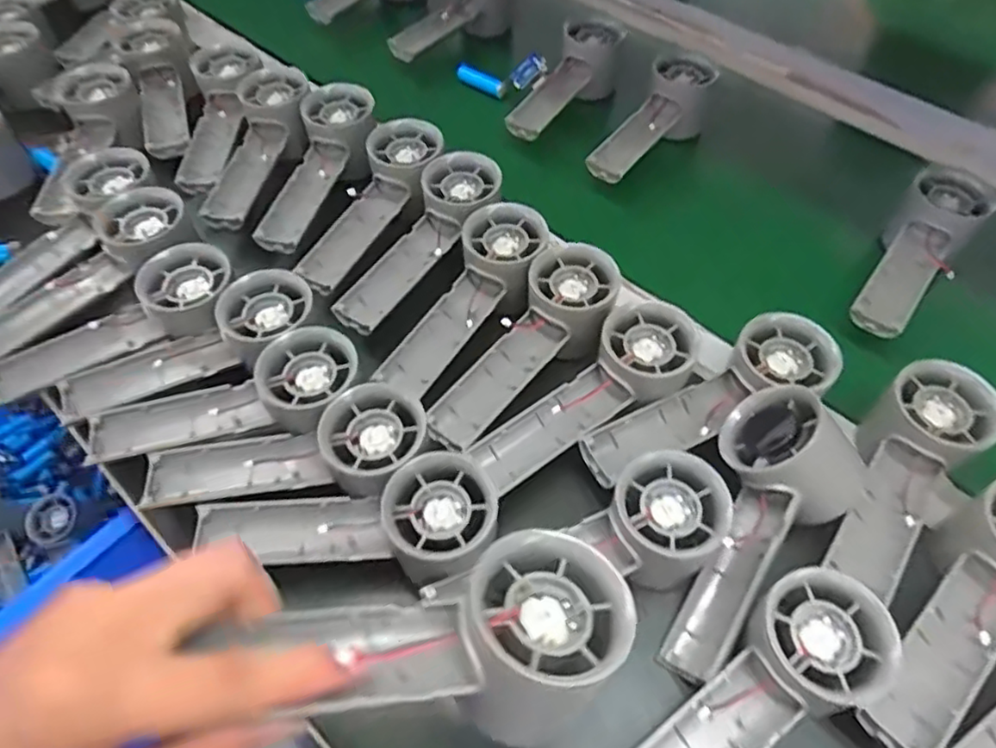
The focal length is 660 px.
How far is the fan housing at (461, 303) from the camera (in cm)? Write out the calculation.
Edge pixels: (529, 207), (413, 398)
True size ≈ 14.6 cm
Size in the image = √((529 - 413)² + (398 - 207)²) = 223 px
Distance from the camera = focal length · true size / size in the image = 660 · 14.6 / 223 = 43.2 cm
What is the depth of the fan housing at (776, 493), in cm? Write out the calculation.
Edge pixels: (846, 436), (657, 659)
True size ≈ 15.2 cm
Size in the image = √((846 - 657)² + (659 - 436)²) = 292 px
Distance from the camera = focal length · true size / size in the image = 660 · 15.2 / 292 = 34.4 cm
